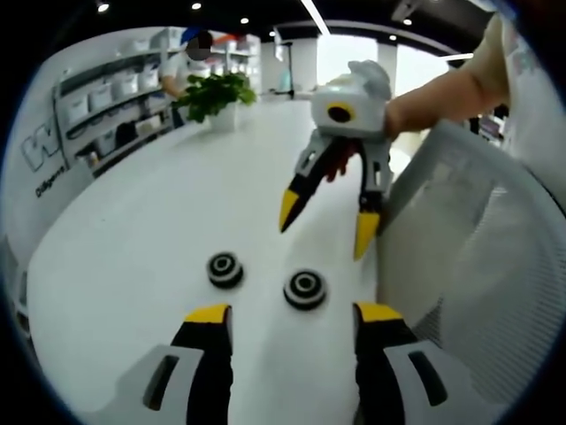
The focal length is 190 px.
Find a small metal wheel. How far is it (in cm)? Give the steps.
Position in the image: (305, 289)
Edges: (291, 305), (321, 275)
Size in pixels = √((321 − 291)² + (305 − 275)²) = 42 px
True size ≈ 4.2 cm
Depth = focal length × true size / size in pixels = 190 × 4.2 / 42 = 19.0 cm
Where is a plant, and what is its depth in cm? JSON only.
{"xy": [209, 95], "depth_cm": 59.6}
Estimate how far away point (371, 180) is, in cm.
17.3
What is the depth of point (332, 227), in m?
0.266
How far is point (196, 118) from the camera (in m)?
0.655
